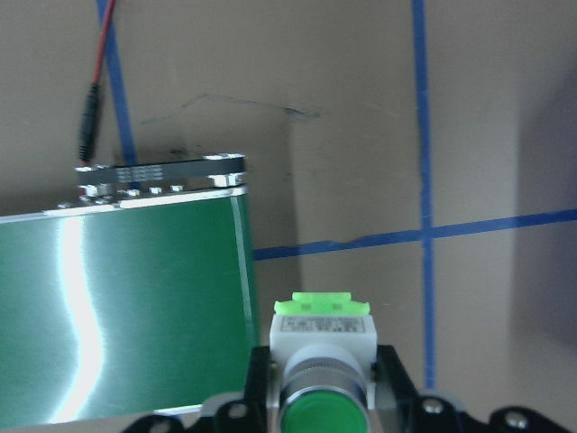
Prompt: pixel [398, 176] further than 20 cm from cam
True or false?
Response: True

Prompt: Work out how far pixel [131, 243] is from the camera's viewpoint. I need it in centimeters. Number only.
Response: 27.6

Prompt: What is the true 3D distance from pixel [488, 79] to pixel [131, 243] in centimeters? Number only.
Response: 30.1

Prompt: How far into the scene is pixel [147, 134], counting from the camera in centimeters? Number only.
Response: 33.0

